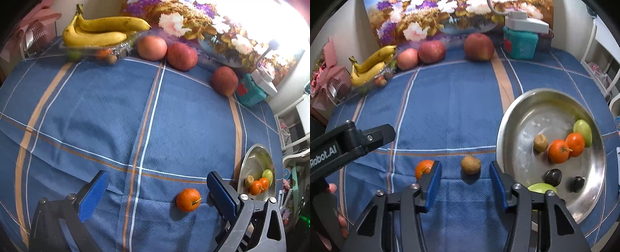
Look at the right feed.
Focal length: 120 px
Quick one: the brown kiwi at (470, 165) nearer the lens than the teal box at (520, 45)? Yes
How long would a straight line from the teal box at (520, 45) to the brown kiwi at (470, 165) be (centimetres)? 29.2 cm
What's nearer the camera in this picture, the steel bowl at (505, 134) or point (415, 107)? The steel bowl at (505, 134)
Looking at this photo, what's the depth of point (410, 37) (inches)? 9.8 in
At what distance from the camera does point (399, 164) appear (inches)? 6.9 in
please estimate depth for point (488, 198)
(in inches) 5.5 in
